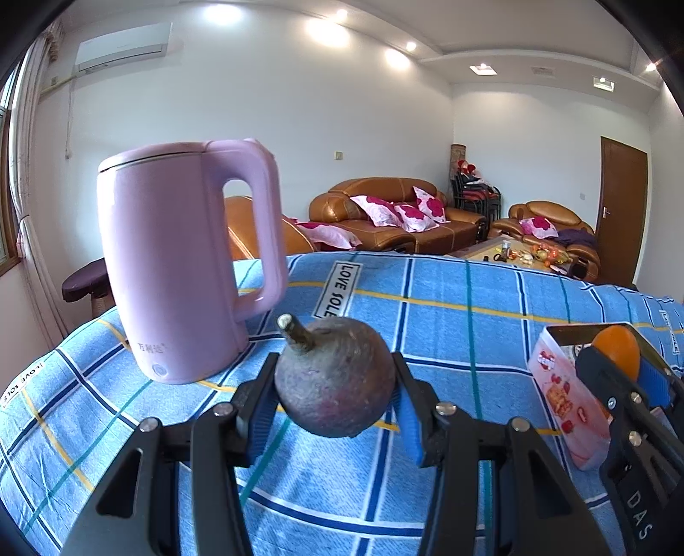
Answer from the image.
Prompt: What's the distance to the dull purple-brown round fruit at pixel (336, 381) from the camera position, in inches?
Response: Maybe 3.2in.

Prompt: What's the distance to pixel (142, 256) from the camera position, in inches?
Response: Maybe 6.4in.

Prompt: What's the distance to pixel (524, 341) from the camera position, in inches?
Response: Maybe 9.5in.

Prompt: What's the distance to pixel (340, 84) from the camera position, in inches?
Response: Maybe 82.8in.

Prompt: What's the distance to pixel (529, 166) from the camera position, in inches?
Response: Maybe 108.8in.

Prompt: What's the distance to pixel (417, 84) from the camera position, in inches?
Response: Maybe 106.9in.

